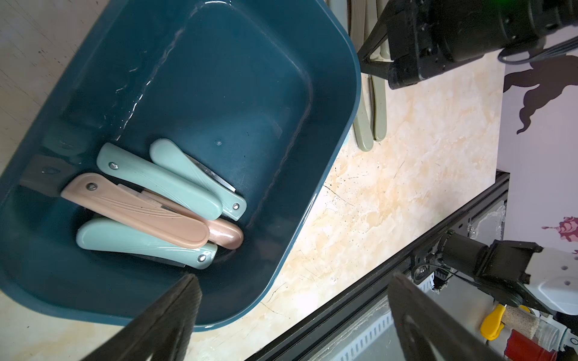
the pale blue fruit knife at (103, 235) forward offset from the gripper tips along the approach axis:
47mm
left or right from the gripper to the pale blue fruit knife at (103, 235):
Left
